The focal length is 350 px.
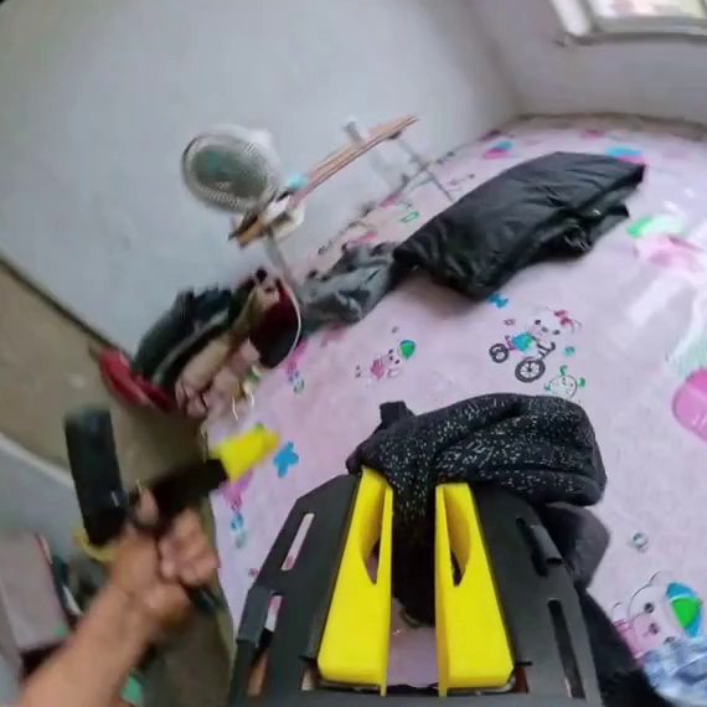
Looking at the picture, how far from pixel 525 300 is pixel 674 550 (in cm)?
58.6

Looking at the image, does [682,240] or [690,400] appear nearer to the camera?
[690,400]

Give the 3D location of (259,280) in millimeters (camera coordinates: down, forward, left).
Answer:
(-295, 1387, 369)

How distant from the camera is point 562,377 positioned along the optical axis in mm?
547

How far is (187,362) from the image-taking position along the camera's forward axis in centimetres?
125.0

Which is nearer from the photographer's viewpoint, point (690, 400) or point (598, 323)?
point (690, 400)

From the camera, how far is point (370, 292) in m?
1.04

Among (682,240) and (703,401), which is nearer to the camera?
(703,401)

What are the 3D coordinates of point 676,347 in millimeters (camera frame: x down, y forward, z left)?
(-56, 447, -552)

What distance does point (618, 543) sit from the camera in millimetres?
318

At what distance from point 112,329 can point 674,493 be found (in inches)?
76.50

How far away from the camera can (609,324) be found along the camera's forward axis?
1.850 ft

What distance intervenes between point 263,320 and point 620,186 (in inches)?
47.60

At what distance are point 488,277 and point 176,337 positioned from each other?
1.03m

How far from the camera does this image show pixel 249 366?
121.3cm

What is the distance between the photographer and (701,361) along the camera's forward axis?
402 mm

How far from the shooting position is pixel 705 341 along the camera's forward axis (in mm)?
418

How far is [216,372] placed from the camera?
1.25m

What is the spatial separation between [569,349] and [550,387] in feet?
0.32

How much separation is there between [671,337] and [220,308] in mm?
1288

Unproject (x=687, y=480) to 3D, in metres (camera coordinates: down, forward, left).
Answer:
(0.140, 0.311, -0.463)
